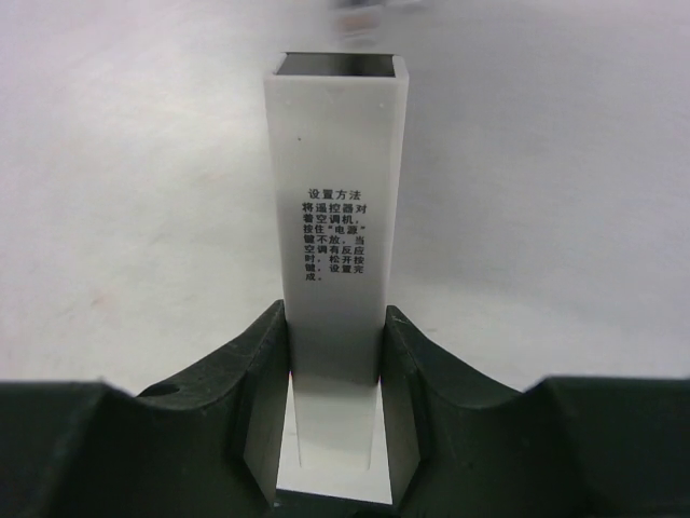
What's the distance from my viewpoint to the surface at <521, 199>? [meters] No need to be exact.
0.16 m
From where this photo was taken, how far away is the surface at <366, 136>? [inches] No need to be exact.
3 in
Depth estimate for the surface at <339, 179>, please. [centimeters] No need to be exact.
9 cm
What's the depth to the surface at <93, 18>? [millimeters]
126 mm
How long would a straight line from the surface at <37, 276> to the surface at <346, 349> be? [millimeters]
137 mm
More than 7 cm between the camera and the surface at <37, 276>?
yes
